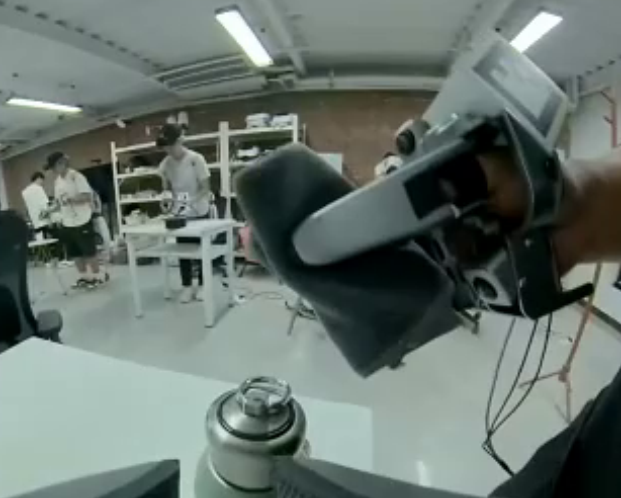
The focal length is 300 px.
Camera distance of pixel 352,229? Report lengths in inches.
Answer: About 5.7 inches.
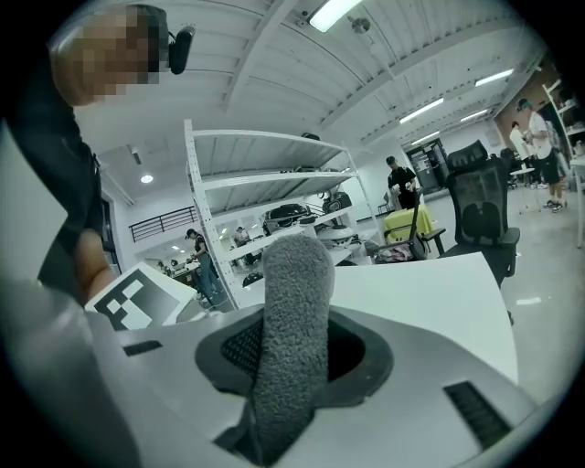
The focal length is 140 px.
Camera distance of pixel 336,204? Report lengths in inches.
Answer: About 69.9 inches.
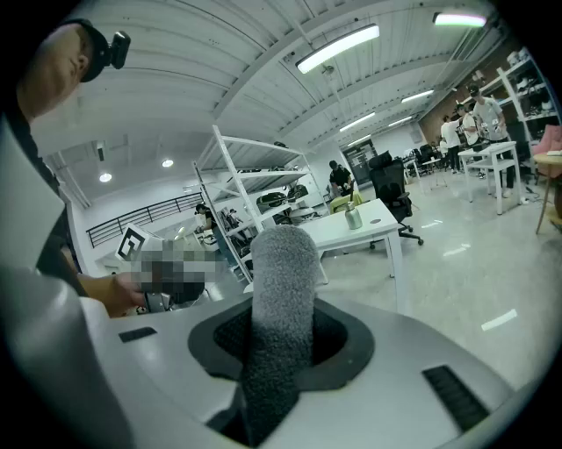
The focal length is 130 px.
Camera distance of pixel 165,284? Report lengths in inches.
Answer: About 6.3 inches.
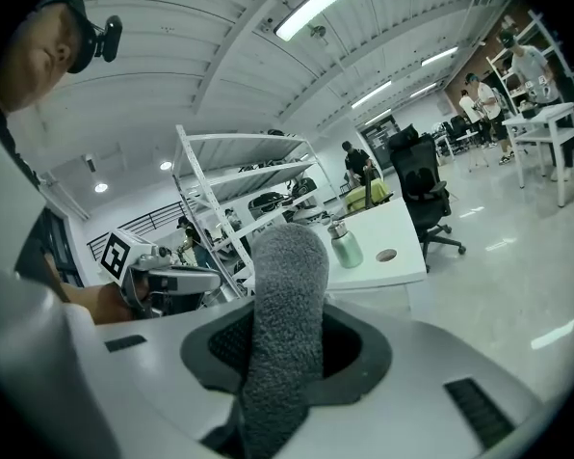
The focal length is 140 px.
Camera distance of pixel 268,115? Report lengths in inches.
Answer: About 100.8 inches.
